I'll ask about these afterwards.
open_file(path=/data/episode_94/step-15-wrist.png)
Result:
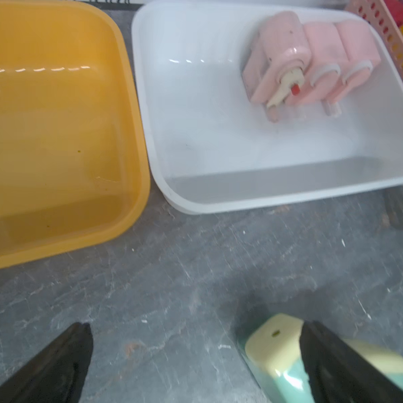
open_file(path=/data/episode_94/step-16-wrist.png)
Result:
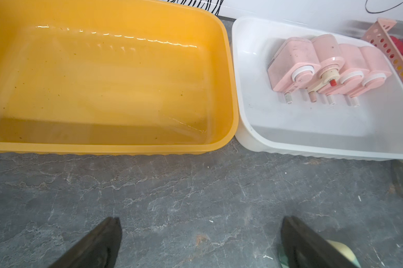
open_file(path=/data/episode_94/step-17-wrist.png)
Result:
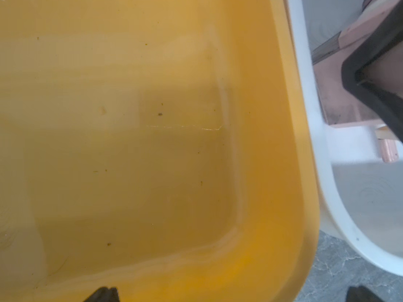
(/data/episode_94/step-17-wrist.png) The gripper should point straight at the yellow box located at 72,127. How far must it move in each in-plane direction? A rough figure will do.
The offset is 11 centimeters left and 3 centimeters up.
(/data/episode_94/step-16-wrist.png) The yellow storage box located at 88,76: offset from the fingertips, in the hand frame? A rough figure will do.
It's 19 centimeters left, 3 centimeters up and 23 centimeters forward.
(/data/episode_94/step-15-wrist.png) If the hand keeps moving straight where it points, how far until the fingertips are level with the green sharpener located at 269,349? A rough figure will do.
The green sharpener located at 269,349 is 6 centimeters ahead.
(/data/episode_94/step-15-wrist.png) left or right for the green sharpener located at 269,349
It's right for the green sharpener located at 269,349.
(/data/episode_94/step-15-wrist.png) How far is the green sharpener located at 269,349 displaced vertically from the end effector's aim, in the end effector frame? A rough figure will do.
It's 10 centimeters down.
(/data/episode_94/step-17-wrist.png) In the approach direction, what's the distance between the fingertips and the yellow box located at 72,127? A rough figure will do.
Roughly 9 centimeters ahead of the tips.
